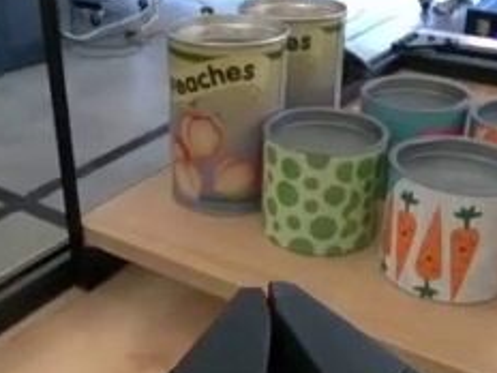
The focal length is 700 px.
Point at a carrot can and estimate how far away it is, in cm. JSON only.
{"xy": [461, 178], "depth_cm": 32.1}
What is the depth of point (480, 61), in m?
0.749
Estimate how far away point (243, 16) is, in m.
0.405
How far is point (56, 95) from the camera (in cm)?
36.0
